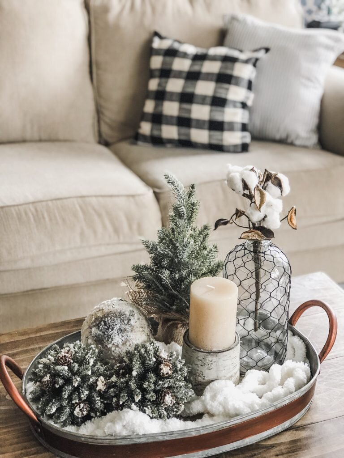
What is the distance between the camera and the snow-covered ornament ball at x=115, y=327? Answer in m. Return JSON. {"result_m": 1.32}
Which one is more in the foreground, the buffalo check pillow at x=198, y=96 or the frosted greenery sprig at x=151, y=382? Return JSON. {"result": "frosted greenery sprig"}
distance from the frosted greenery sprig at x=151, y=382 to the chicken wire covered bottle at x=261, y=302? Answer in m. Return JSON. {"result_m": 0.29}
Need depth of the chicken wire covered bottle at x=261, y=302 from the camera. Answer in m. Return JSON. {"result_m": 1.42}
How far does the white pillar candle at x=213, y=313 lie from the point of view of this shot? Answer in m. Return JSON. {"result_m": 1.25}
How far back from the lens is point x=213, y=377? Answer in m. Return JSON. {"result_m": 1.29}
